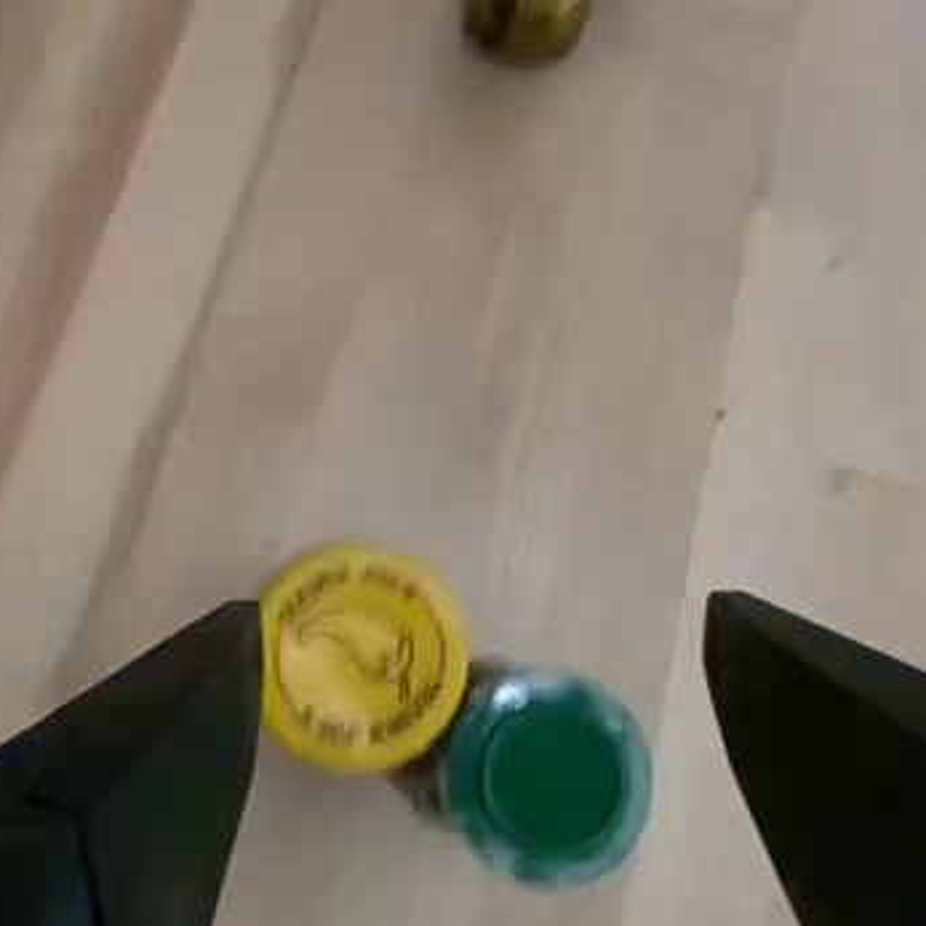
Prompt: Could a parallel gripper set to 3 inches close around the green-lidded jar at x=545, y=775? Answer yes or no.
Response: yes

